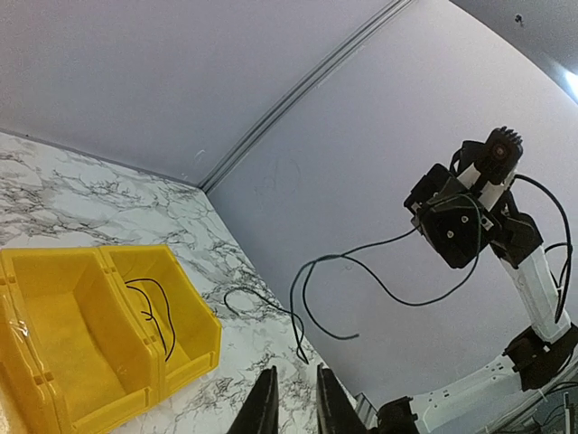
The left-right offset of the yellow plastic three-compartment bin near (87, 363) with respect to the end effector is 224 millimeters left.
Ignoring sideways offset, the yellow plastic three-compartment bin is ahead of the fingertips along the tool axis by 102 millimeters.
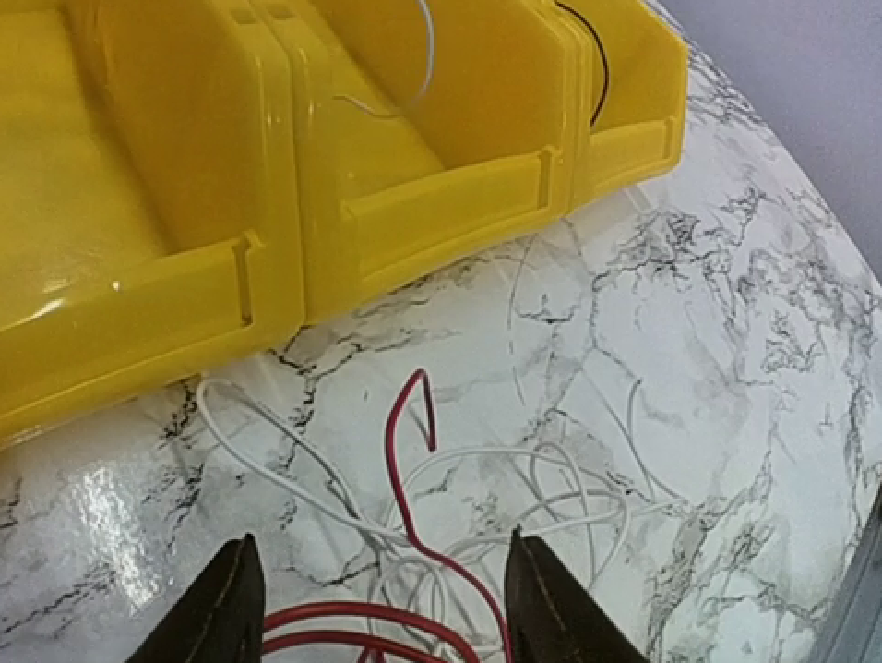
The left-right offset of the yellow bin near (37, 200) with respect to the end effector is 103 millimeters left.
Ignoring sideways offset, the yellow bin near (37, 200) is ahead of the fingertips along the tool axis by 94 millimeters.
